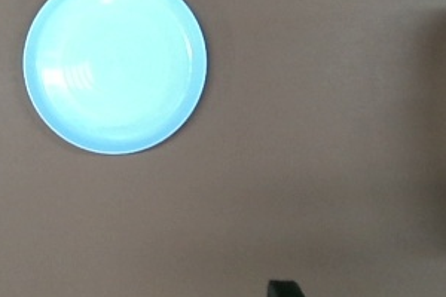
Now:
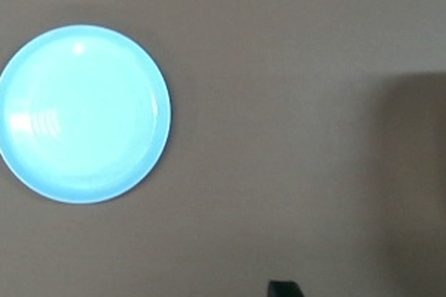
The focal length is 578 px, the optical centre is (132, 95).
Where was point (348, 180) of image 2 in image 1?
[395, 121]
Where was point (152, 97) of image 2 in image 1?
[187, 43]
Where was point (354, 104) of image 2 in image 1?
[401, 41]
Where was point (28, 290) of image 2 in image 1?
[70, 241]
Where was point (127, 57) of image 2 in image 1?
[158, 2]
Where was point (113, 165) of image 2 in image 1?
[149, 114]
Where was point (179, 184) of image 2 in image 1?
[217, 131]
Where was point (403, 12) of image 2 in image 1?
out of view
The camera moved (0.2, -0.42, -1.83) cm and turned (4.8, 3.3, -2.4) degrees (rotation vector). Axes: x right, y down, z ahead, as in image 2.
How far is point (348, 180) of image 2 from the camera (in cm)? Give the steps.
In image 1: (395, 121)
Lens distortion: small
Corrected for the turn = (395, 121) rotated by (-4.8, -3.3, 2.4) degrees = (355, 179)
Parallax in x = 355 - 348 = 7 px, too small to triangulate
Estimated depth: about 62.2 cm
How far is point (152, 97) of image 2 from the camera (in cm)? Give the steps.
In image 1: (187, 43)
Lens distortion: small
Corrected for the turn = (187, 43) rotated by (-4.8, -3.3, 2.4) degrees = (154, 93)
Parallax in y = 93 - 97 = -4 px, too small to triangulate
Estimated depth: about 61.4 cm
